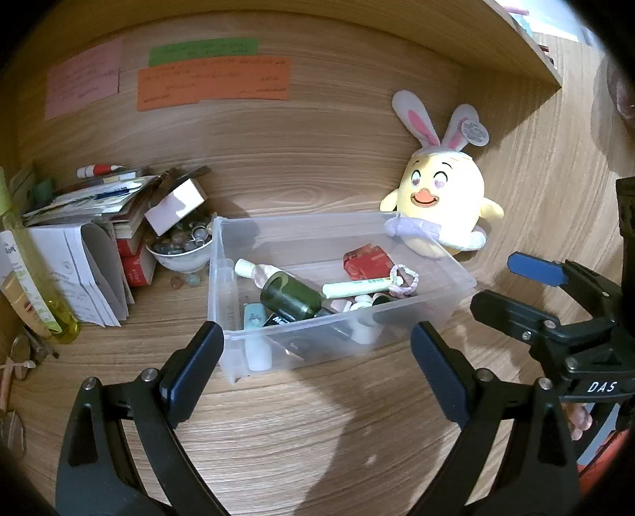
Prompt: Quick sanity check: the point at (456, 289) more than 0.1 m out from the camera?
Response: yes

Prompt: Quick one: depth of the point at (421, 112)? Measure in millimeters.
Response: 315 mm

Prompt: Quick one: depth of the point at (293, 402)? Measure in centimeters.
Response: 18.3 cm

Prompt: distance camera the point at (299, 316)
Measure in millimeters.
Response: 218 mm

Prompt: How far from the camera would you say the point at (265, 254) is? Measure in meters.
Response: 0.309 m

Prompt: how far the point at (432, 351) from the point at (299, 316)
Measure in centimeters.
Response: 14.7 cm

